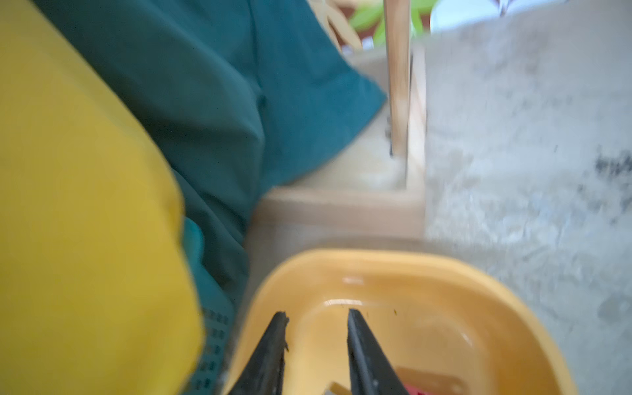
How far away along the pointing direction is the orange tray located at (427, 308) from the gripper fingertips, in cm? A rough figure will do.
around 5 cm

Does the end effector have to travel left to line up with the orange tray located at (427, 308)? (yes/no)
no

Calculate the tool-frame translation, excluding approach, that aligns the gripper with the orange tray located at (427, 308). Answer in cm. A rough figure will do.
right 8 cm, down 6 cm

